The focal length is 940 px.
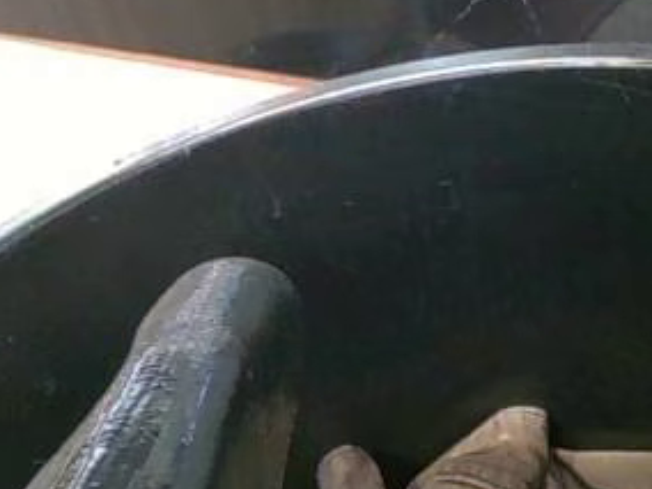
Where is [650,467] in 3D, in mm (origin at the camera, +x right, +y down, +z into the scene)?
(105, 72, 292)

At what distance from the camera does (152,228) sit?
10.43 inches

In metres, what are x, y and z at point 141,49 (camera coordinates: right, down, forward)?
(-0.142, -0.153, 0.740)

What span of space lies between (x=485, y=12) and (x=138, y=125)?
0.399 metres

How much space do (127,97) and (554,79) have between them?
2.004ft

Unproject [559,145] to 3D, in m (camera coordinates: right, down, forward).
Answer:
(0.063, -0.027, 0.246)

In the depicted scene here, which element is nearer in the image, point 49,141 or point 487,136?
point 487,136

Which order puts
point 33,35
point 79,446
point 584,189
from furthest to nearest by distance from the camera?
point 33,35, point 584,189, point 79,446

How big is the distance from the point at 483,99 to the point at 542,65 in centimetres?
1.9

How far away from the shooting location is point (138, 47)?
740 mm

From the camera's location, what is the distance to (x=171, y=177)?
0.261 metres

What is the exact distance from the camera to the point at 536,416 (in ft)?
0.995

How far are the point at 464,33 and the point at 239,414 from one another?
18.61 inches

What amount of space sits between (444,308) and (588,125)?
79 mm

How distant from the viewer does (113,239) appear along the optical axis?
10.34 inches

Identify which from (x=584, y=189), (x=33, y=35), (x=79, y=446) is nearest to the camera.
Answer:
(x=79, y=446)

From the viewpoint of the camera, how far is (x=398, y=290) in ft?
0.941

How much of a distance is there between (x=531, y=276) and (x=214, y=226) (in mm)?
94

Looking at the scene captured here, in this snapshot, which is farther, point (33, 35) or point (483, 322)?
point (33, 35)

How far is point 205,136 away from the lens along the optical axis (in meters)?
0.260

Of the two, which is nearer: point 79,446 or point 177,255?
point 79,446

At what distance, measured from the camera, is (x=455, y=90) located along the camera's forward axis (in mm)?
247

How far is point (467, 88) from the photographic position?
0.246 meters
